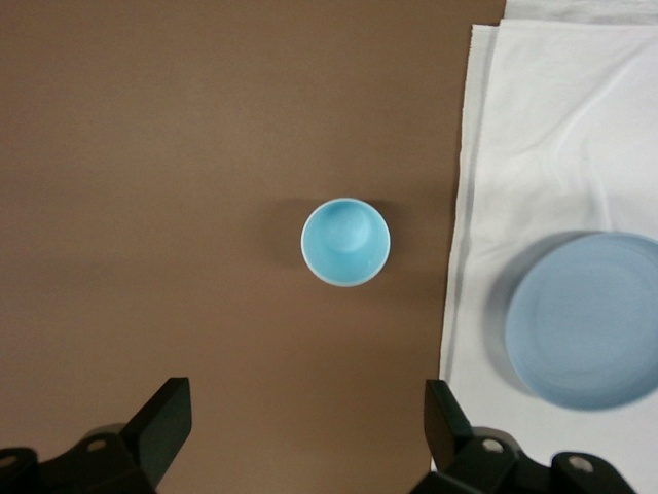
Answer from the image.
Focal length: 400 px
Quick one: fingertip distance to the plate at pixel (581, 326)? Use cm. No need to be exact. 39 centimetres
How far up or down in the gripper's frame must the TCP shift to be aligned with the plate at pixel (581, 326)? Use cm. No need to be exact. down by 4 centimetres
